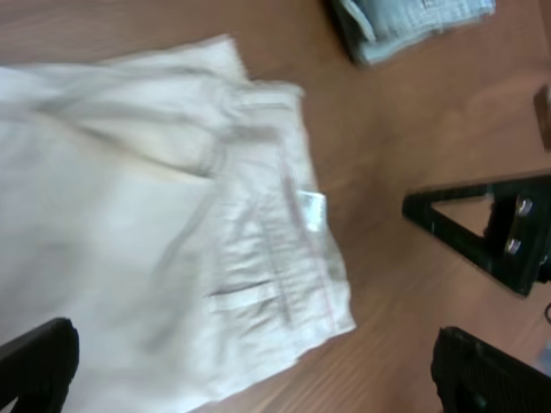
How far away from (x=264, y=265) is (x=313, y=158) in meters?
0.12

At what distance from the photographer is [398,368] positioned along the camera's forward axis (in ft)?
1.47

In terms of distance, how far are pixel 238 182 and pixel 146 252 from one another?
3.94 inches

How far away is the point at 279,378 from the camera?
362 millimetres

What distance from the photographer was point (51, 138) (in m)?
0.26

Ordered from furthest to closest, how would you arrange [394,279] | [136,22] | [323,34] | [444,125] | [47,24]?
[444,125], [394,279], [323,34], [136,22], [47,24]

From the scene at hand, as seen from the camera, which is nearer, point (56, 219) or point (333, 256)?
point (56, 219)

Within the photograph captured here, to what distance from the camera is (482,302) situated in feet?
1.75

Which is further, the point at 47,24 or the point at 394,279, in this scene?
the point at 394,279

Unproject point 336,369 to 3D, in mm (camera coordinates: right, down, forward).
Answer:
(65, 174, 399)

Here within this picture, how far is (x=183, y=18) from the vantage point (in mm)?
308

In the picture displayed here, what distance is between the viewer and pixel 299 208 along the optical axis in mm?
371

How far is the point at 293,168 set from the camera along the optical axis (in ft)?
1.20

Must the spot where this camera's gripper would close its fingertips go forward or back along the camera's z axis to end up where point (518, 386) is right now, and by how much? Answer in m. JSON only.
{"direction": "back", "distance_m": 0.027}

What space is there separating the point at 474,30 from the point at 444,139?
16.6 cm

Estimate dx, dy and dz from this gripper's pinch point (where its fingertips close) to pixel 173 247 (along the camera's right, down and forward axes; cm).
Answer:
(-7.9, 0.0, 21.2)

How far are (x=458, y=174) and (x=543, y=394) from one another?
19.05 inches

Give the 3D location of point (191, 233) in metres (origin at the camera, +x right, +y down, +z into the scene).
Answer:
(-0.072, 0.023, 0.315)

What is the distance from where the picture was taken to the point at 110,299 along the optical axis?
11.10 inches

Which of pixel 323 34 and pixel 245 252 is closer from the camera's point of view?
pixel 245 252

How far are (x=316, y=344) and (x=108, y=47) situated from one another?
329mm

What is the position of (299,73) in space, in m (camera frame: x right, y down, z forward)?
(0.023, -0.131, 0.369)

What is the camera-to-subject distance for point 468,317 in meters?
0.52

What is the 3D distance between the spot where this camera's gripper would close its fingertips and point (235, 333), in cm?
25.7

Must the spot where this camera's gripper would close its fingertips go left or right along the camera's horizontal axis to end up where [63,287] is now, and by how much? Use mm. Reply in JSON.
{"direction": "left", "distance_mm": 150}

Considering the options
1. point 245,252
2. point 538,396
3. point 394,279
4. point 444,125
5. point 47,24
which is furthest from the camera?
point 444,125

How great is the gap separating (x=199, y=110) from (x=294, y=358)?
0.25 meters
